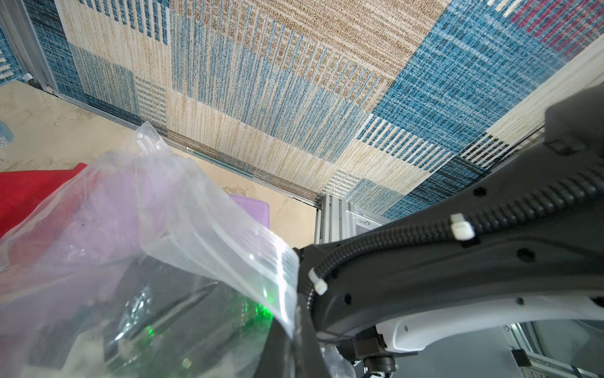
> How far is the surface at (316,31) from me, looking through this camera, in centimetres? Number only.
33.7
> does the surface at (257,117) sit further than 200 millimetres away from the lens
Yes.
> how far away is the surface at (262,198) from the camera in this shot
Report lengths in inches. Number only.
19.6
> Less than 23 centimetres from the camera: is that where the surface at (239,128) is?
No.
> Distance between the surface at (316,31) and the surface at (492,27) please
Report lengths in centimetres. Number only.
24.8
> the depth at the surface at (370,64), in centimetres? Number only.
35.4
